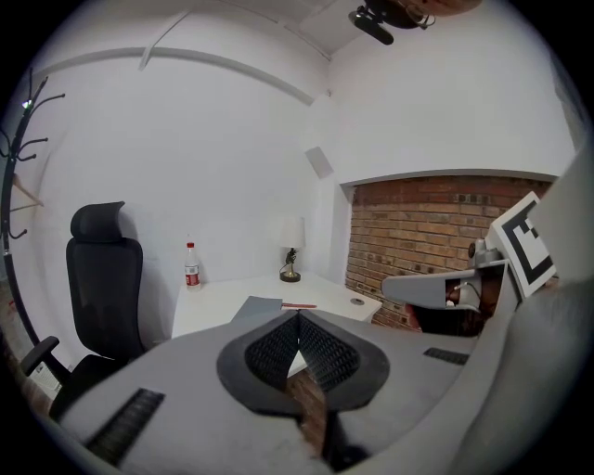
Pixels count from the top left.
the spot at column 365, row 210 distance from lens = 100.6 centimetres
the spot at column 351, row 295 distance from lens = 67.6 centimetres
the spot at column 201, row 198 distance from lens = 63.1 centimetres
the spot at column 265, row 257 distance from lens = 87.6 centimetres
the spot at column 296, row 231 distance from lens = 79.1 centimetres
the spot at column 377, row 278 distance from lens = 90.2 centimetres
